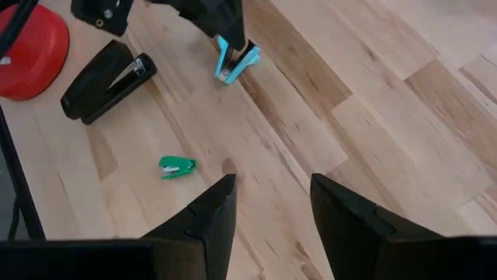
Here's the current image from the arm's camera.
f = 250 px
how far from the teal staple remover at (231, 66) are the gripper tips right now
Answer in mm.
=> 212
